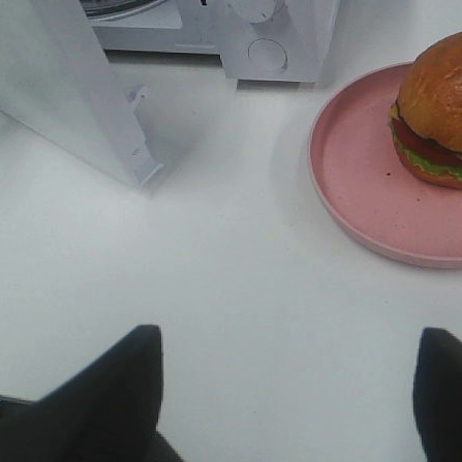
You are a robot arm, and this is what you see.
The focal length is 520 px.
| width (the round button at (268,56)) | 34 millimetres. |
| the round button at (268,56) / the pink plate at (412,221) distance | 197 millimetres. |
